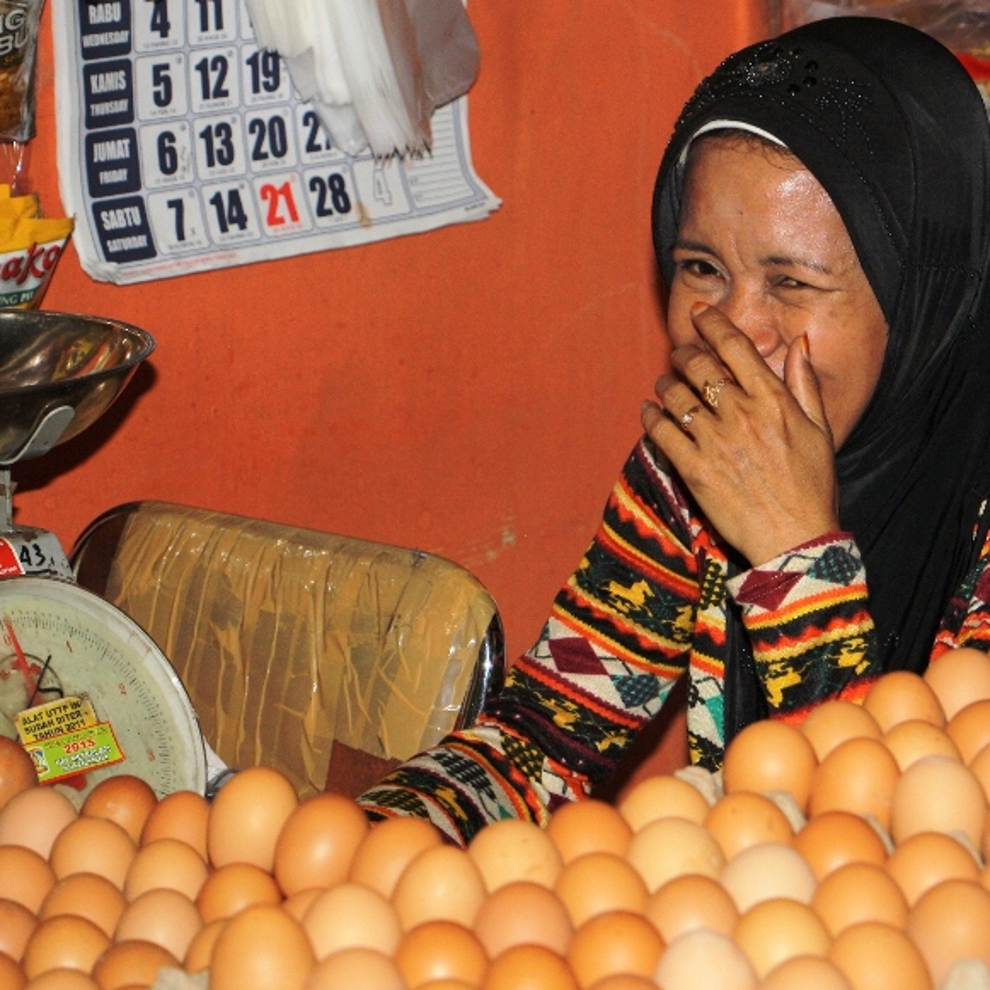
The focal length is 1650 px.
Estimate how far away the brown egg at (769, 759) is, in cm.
127.1
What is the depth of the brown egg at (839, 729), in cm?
130.3
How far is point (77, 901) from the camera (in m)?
1.234
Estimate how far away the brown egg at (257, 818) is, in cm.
131.1
